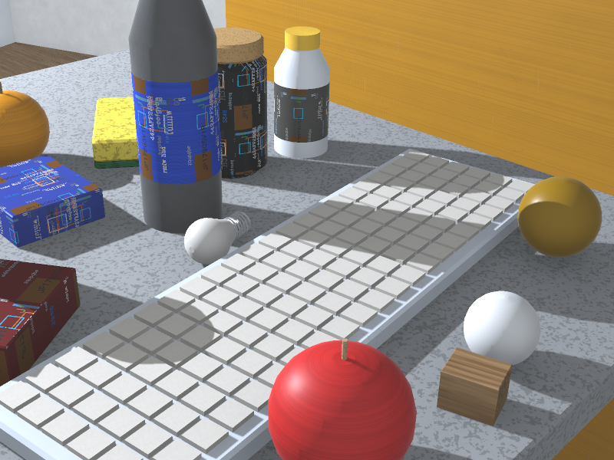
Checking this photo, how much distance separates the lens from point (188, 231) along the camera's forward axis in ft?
1.86

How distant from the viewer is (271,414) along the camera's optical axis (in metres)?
0.39

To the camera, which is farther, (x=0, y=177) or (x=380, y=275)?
(x=0, y=177)

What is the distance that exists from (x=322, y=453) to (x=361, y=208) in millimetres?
281

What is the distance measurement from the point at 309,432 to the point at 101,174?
1.331 feet

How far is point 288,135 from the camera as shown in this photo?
28.96 inches

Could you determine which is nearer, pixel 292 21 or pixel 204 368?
pixel 204 368

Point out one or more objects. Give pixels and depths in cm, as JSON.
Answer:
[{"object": "keyboard", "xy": [260, 317], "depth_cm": 49.3}, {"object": "block", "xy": [474, 386], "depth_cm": 43.2}]

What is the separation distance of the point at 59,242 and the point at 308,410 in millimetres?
303

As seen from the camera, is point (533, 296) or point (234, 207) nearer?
point (533, 296)

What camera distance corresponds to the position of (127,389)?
0.43 m

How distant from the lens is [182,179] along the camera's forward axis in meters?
0.60

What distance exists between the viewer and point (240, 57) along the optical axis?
0.65 metres

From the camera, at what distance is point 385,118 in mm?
1001

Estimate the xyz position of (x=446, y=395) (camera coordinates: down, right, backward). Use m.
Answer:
(0.087, 0.074, -0.444)

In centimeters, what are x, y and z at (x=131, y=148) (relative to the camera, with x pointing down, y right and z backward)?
(-6.9, -14.9, -71.1)

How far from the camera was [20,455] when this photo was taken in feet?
1.35

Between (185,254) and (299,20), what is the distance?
54.0 centimetres
